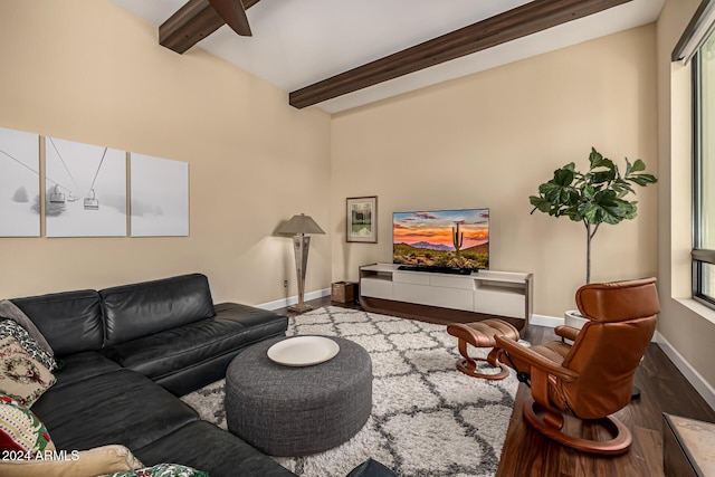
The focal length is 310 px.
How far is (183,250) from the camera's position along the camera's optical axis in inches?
136

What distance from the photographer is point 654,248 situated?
10.5 ft

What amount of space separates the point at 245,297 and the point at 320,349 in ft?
8.03

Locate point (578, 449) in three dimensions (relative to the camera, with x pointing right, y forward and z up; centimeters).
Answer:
(115, 160, -110)

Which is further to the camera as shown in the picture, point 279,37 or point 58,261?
point 279,37

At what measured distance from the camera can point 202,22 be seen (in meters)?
2.87

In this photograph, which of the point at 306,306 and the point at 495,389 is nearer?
the point at 495,389

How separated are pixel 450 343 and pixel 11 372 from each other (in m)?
3.11

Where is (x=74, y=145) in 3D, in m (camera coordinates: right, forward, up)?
(-2.42, 2.62, 0.79)

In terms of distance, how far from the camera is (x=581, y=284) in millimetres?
3512

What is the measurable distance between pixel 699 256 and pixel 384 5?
345 cm

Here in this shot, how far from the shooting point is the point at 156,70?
3.20m

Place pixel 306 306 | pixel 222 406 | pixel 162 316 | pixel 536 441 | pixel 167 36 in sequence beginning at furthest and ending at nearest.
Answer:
pixel 306 306 → pixel 167 36 → pixel 162 316 → pixel 222 406 → pixel 536 441

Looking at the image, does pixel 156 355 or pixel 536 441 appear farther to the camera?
pixel 156 355

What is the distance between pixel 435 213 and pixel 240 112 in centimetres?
295

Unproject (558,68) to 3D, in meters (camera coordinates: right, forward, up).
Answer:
(2.36, 3.62, 2.00)

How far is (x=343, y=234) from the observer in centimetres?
554

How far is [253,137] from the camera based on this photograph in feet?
13.8

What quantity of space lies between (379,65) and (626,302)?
11.8ft

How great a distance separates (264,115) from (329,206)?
1.86 m

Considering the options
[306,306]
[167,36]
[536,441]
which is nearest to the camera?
[536,441]

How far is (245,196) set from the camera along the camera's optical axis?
4117 millimetres

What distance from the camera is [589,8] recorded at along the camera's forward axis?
2.72 meters
